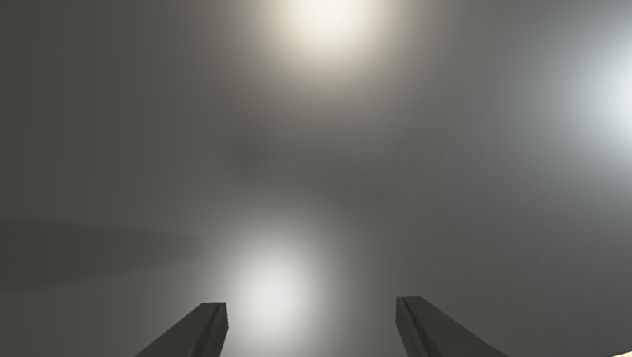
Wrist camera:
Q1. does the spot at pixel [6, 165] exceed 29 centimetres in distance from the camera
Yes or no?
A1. no

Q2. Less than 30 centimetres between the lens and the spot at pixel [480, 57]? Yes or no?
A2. yes

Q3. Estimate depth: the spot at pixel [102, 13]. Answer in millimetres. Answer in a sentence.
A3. Relative to the camera, the spot at pixel [102, 13] sits at a depth of 149 millimetres.

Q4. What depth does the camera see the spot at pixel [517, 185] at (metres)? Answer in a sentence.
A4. From the viewpoint of this photo, the spot at pixel [517, 185] is 0.172 metres away.

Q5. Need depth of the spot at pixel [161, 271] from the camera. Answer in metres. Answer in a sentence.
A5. The spot at pixel [161, 271] lies at roughly 0.177 metres from the camera.

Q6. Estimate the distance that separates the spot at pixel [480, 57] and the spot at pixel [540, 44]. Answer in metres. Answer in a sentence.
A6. distance from the spot at pixel [480, 57] to the spot at pixel [540, 44] is roughly 0.025 metres

